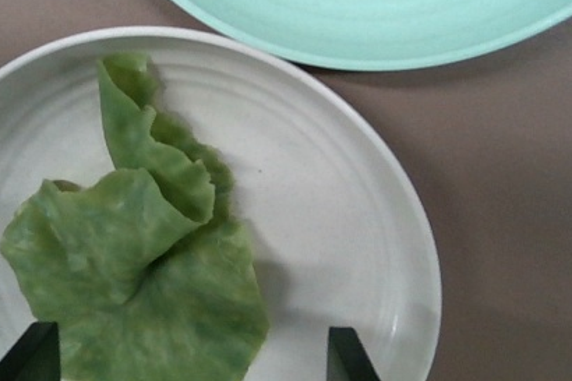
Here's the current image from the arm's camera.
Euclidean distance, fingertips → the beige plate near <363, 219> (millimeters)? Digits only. 78
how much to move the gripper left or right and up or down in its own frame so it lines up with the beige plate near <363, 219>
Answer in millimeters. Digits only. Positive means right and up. (59, 36)
